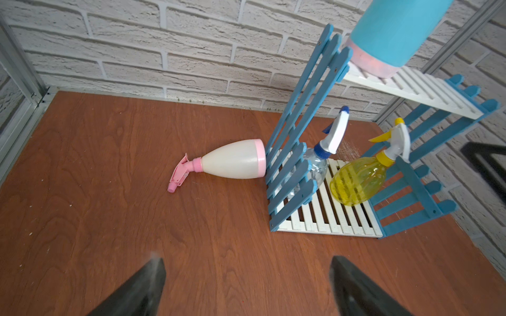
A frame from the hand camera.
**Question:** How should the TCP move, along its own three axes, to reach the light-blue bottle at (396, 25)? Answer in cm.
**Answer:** 17.2 centimetres right, 12.9 centimetres up and 19.1 centimetres forward

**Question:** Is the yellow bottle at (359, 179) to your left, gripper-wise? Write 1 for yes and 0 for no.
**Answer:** 0

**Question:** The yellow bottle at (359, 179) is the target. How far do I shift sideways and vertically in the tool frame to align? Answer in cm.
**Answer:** 25.2 centimetres right and 12.6 centimetres down

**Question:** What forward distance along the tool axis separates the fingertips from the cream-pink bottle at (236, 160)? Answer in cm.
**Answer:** 27.3 centimetres

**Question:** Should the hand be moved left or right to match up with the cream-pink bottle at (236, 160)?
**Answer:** left

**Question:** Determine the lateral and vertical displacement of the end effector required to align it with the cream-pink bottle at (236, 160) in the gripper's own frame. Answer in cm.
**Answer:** 2.7 centimetres left and 7.7 centimetres down

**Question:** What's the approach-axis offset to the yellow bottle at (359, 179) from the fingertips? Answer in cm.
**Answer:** 28.3 centimetres

